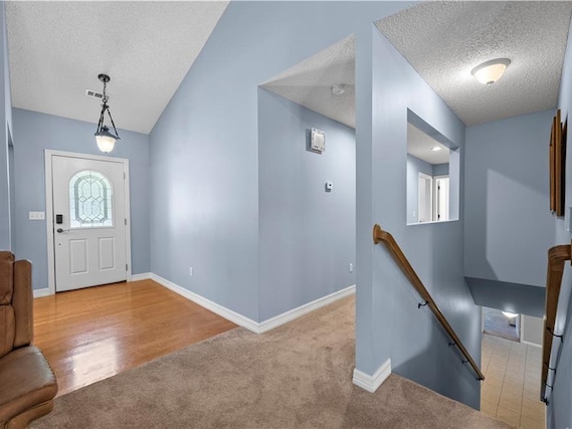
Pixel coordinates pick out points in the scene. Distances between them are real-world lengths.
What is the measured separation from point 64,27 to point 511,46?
157 inches

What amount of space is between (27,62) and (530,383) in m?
8.36

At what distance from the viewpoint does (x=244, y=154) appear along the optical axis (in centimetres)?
273

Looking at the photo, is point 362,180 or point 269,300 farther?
point 269,300

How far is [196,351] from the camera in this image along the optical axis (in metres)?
2.33

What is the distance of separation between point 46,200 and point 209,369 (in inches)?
138

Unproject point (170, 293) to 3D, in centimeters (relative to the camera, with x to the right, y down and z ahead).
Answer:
(-164, 112, 394)

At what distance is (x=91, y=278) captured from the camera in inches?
166

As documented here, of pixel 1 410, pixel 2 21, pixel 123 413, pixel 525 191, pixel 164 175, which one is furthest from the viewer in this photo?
pixel 164 175

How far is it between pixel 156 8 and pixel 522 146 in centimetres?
445

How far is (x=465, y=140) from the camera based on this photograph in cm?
388

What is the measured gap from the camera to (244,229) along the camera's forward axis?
2789mm

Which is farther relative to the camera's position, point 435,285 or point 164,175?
point 164,175

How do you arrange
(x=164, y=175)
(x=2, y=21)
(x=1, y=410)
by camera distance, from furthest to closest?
(x=164, y=175)
(x=2, y=21)
(x=1, y=410)

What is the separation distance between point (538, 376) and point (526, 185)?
3.74 m

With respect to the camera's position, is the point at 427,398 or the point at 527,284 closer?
the point at 427,398

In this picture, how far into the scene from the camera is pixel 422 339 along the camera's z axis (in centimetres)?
260

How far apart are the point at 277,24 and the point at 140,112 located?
2722mm

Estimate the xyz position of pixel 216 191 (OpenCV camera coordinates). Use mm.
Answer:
(-785, -262, 3152)

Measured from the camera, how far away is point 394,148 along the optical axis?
2.11m

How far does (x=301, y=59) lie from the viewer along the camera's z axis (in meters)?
2.23

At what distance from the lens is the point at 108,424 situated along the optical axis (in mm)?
1544

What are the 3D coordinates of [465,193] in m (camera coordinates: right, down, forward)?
(2.51, -0.29, 3.84)
